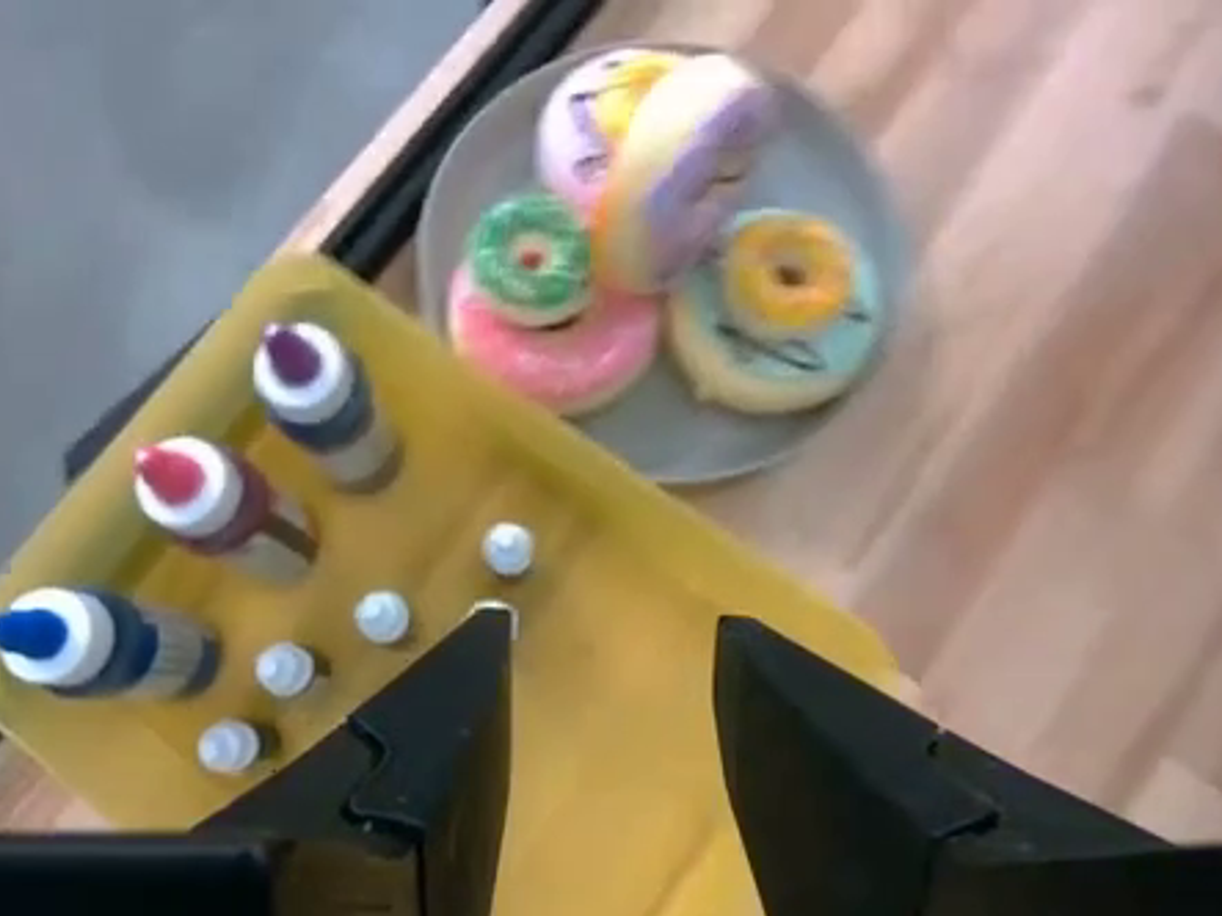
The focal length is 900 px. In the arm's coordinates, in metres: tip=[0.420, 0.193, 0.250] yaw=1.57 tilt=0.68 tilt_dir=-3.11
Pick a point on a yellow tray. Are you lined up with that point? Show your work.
Yellow tray: pixel (569, 688)
Going straight down, the gripper lands at: (590, 761)
Error right in the image ≈ -0.008 m
Error up in the image ≈ 0.027 m
Image right, in the arm's axes = (cos(yaw), sin(yaw)) = (cos(1.57), sin(1.57)) = (0.001, 1.000)
Image up, in the arm's axes = (-sin(yaw), cos(yaw)) = (-1.000, 0.001)
Move = error right · image right + error up · image up = -0.008 · (0.001, 1.000) + 0.027 · (-1.000, 0.001) = (-0.027, -0.008) m
New position = tip + move = (0.420, 0.193) + (-0.027, -0.008) = (0.393, 0.185) m
Distance to move = √((-0.027)² + (-0.008)²) = 0.028 m
Lined up (within 0.02 m)? 0.028 ≥ 0.02, so no
